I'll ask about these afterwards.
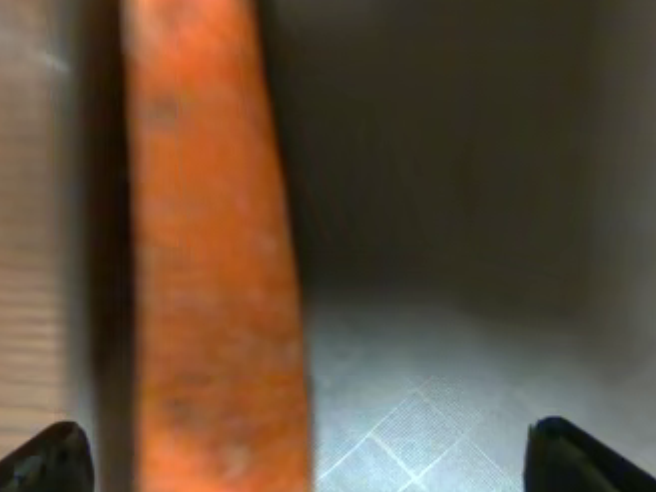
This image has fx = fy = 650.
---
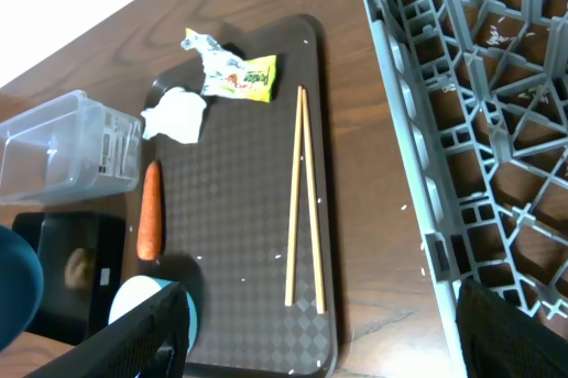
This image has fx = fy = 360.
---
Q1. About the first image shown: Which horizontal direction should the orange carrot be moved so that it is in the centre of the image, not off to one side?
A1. Right.

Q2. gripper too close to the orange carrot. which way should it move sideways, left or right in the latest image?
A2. Right.

